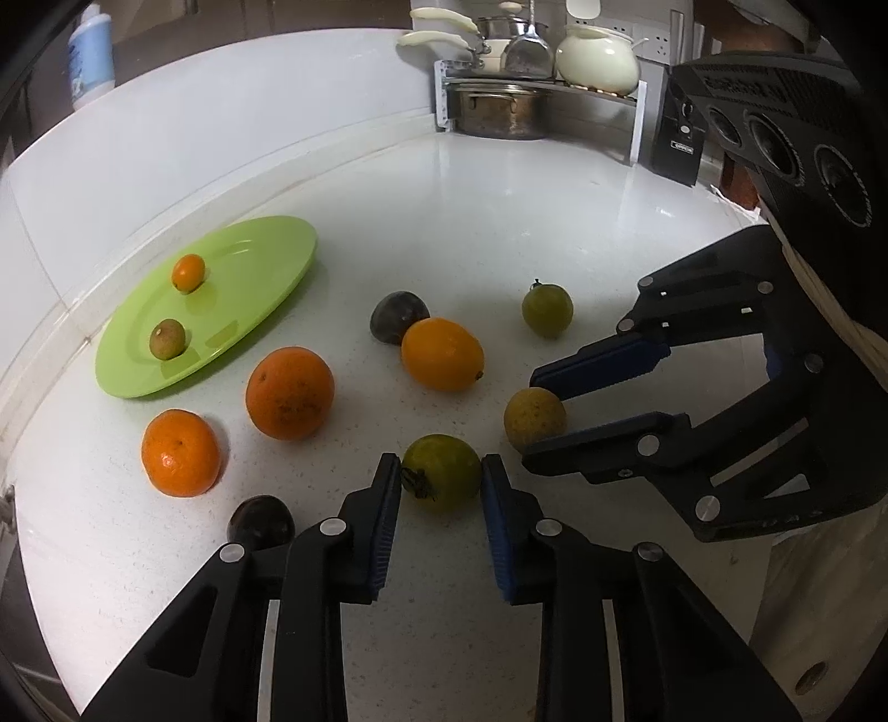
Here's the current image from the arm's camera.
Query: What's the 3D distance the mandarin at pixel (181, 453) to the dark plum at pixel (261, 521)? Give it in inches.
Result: 1.9
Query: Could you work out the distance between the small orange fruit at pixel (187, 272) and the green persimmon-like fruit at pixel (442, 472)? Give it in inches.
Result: 10.4
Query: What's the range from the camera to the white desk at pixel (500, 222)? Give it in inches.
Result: 10.5
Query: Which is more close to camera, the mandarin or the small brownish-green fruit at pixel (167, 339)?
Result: mandarin
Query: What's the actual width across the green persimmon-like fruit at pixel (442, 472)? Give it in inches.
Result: 1.1
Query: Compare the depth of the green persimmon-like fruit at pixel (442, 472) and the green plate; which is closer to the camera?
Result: green persimmon-like fruit
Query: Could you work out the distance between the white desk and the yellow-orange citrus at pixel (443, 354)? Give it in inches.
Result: 7.3
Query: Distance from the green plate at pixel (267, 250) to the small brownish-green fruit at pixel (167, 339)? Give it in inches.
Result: 4.7
